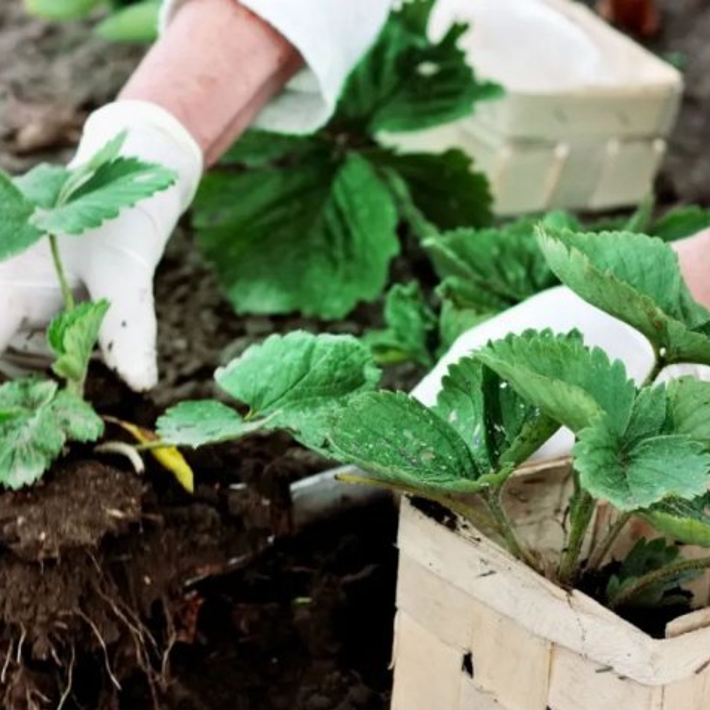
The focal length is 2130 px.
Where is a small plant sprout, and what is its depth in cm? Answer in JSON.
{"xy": [73, 334], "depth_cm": 84.9}
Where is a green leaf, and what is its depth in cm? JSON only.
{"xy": [299, 235], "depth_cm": 113.4}
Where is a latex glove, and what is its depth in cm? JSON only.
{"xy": [37, 288], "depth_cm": 92.5}
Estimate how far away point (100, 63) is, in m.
1.40
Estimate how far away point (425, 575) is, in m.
0.81
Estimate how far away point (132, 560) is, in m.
0.87
